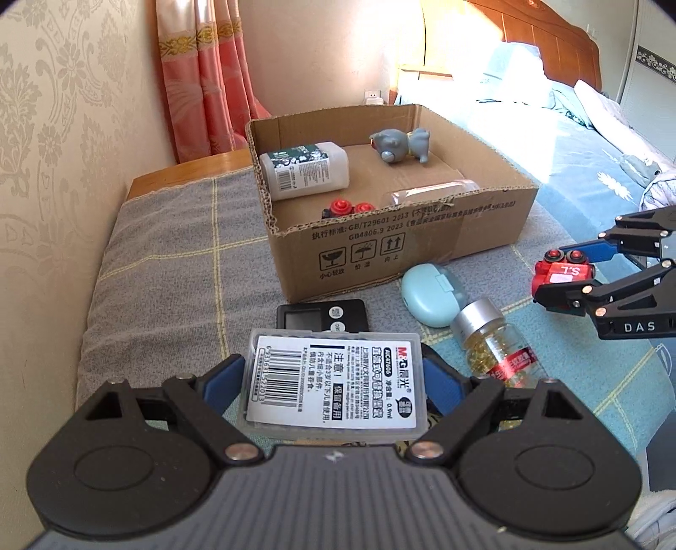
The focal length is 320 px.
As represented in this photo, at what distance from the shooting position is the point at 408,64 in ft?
3.651

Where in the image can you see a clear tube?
[432, 192]

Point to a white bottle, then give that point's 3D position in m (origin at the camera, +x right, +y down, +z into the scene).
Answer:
(304, 169), at (-0.029, -0.112, 0.292)

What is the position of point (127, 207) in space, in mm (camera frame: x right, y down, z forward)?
(-279, -103, 352)

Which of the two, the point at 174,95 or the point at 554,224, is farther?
the point at 174,95

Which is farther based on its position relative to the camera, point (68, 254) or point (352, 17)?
point (352, 17)

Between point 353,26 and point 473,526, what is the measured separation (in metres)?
1.588

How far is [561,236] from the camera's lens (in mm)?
324

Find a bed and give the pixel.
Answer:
(592,140)

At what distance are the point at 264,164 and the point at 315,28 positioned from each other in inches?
48.97

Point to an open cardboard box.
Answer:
(380, 245)

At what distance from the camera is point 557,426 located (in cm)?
5.7

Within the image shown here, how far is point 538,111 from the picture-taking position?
1080 mm

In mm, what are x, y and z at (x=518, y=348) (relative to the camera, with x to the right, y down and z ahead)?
(122, 43, 179)

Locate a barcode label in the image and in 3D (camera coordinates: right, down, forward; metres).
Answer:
(333, 383), at (0.000, 0.045, 0.137)

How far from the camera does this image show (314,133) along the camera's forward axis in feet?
1.292

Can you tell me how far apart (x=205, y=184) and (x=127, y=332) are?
22.3 cm

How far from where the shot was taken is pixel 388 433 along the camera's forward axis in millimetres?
123

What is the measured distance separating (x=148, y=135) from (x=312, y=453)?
714 millimetres

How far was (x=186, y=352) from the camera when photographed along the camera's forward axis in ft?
0.743

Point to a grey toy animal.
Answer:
(399, 146)

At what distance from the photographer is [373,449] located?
0.198ft

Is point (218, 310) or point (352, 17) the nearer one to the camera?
point (218, 310)
